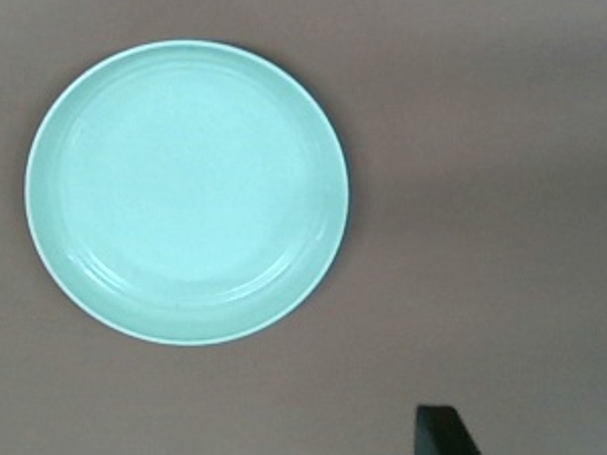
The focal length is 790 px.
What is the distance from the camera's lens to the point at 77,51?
1.518 feet

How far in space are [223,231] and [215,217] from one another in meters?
0.011

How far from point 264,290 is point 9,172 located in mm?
181

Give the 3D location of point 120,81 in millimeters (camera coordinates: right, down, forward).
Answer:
(-111, -88, 463)

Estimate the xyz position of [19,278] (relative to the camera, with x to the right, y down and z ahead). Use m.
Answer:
(-0.190, 0.034, 0.516)

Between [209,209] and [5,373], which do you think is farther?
[5,373]

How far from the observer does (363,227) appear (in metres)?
0.520

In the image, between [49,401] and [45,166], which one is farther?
[49,401]

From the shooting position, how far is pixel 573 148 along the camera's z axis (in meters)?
0.511

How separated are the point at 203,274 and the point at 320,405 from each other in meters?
0.131

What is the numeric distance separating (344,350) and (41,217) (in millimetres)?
223

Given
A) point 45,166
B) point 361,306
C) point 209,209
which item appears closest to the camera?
point 45,166

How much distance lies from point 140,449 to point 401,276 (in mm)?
224

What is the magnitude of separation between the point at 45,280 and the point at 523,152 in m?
0.323

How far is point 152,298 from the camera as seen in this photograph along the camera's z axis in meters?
0.518

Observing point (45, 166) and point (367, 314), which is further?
point (367, 314)

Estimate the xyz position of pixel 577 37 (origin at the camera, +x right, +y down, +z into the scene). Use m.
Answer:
(0.169, -0.118, 0.485)

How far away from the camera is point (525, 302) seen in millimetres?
549

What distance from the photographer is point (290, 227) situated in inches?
19.98

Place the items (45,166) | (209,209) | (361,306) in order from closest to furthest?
1. (45,166)
2. (209,209)
3. (361,306)

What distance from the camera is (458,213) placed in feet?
1.710

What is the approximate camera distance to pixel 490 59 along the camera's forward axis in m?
0.486

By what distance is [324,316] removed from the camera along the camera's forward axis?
1.780 ft
